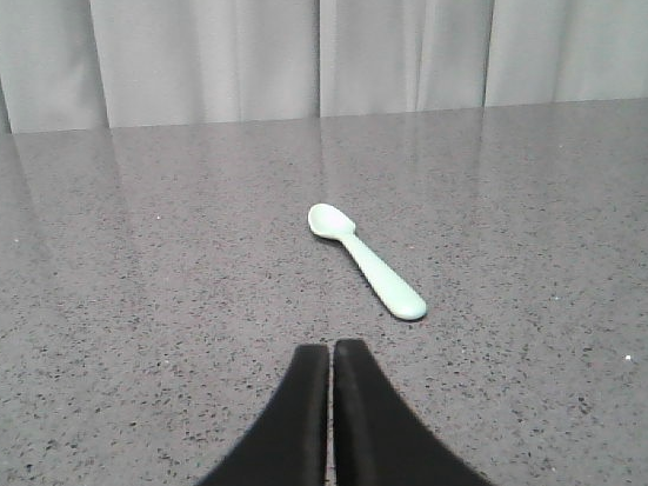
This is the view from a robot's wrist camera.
Suppose you drive the end effector forward by 180 mm. Would you still come up short of the spoon? (Y/N) -> Y.
My fingers vs the spoon: how far apart, left to right? No need to be exact. -> 7 mm right.
